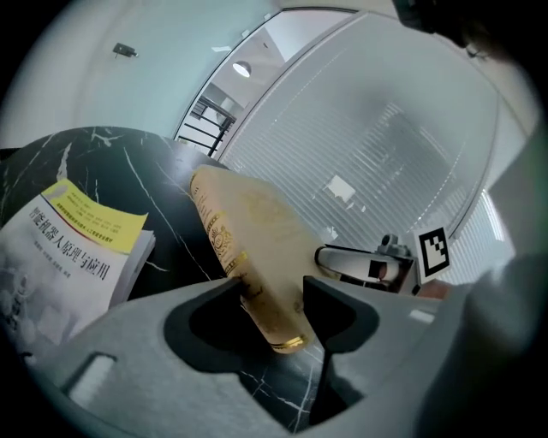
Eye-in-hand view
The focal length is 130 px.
For my depth test, please say which of the tan book located at (258, 231) and the point at (308, 115) is the farther object.
the point at (308, 115)
How far away does the point at (175, 241) sit from the point where this was shot?
about 16.0 cm
I'd like the distance from the camera to the point at (312, 212).
about 51.4 cm
I want to know how far the point at (258, 139) is from the camera.
about 60.4 cm
Give me the range from the camera to the point at (271, 233).
about 12.9 cm
The point at (267, 151): more than 37 cm from the lens or not?
yes
